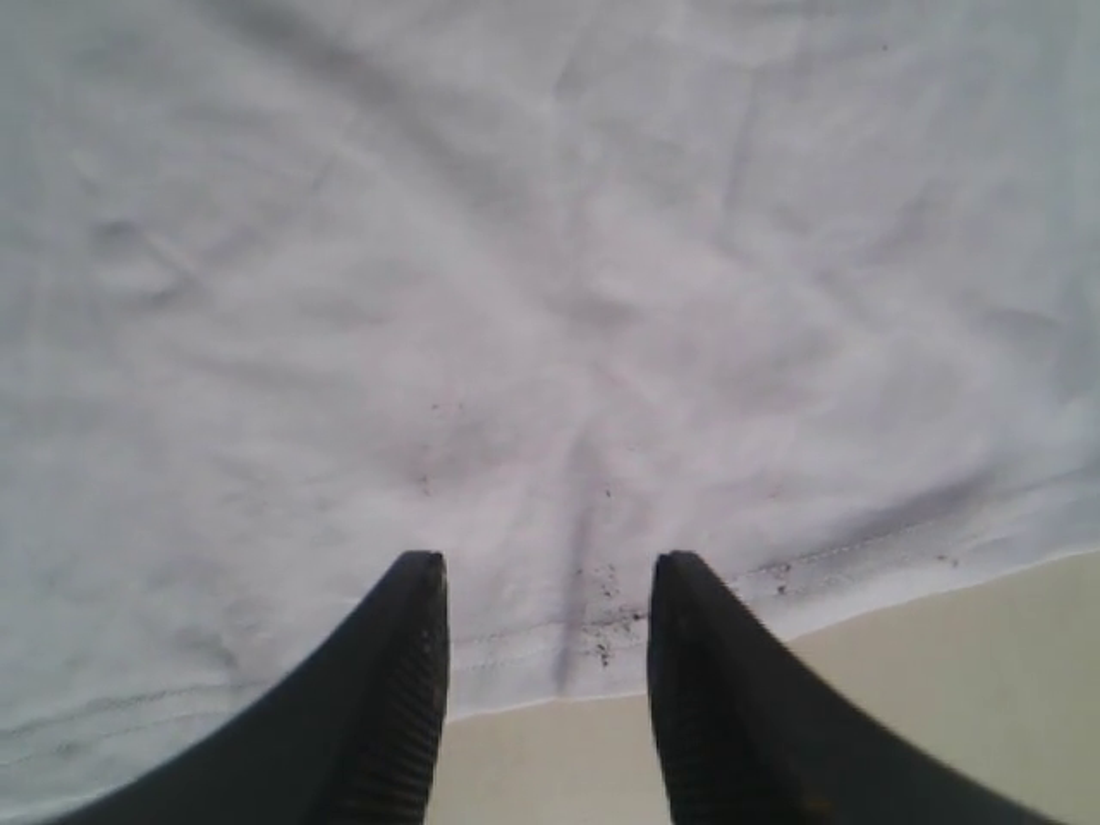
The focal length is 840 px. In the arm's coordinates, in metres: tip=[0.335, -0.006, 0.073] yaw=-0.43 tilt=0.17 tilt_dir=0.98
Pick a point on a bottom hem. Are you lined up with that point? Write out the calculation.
Bottom hem: at (825, 574)
Spot straight below the gripper: (529, 432)
Gap right in the image ≈ 0.078 m
Gap up in the image ≈ -0.038 m
Image right, in the arm's axes = (cos(yaw), sin(yaw)) = (cos(-0.43), sin(-0.43)) = (0.909, -0.417)
Image up, in the arm's axes = (-sin(yaw), cos(yaw)) = (0.417, 0.909)
Move = gap right * image right + gap up * image up = 0.078 * (0.909, -0.417) + (-0.038) * (0.417, 0.909) = (0.055, -0.067) m
New position = tip + move = (0.335, -0.006) + (0.055, -0.067) = (0.390, -0.073) m
Length of the move = sqrt(0.055^2 + (-0.067)^2) = 0.087 m
Lined up (within 0.02 m)? 0.087 >= 0.02, so no
